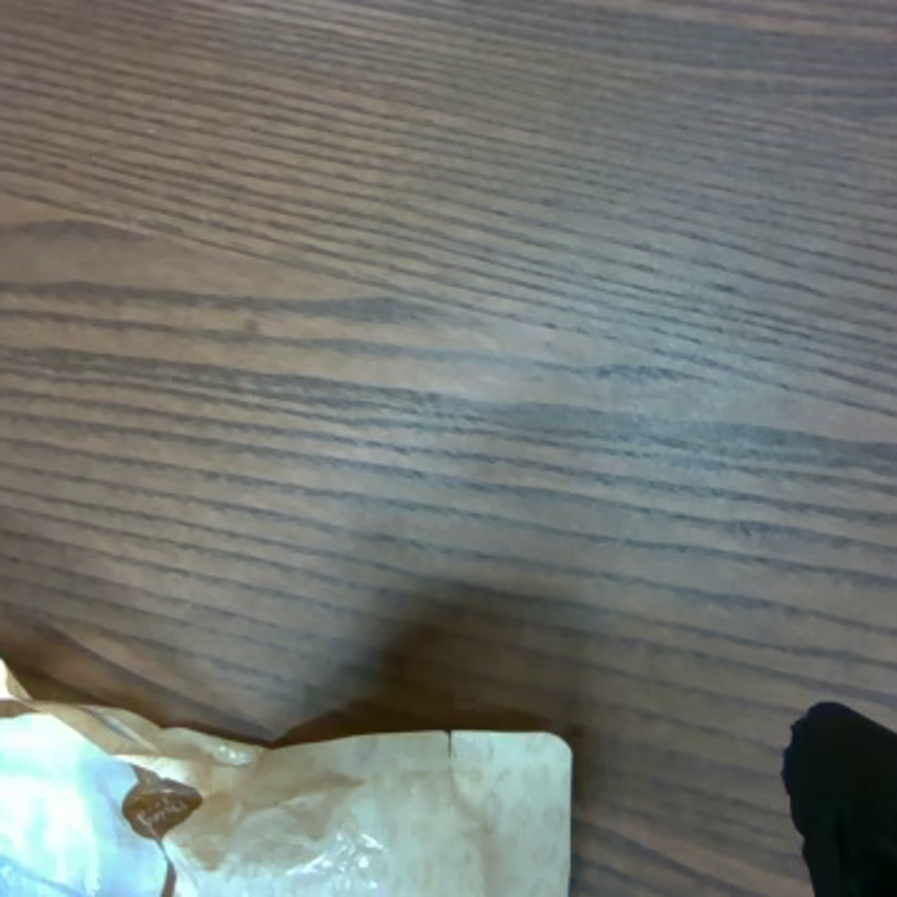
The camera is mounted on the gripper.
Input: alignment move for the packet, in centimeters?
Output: left by 7.0, down by 9.8
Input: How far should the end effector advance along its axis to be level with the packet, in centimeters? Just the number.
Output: 7.5
